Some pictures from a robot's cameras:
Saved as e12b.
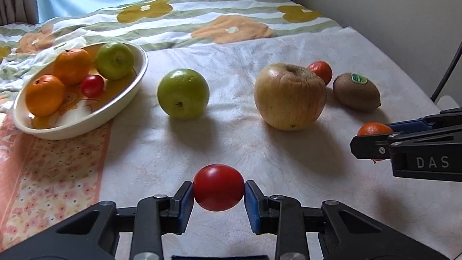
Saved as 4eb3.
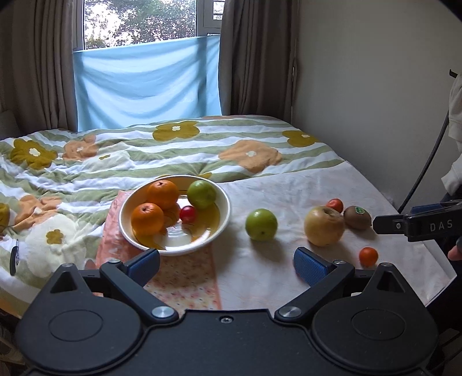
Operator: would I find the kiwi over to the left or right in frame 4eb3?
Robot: right
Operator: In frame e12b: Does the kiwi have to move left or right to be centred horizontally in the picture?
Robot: left
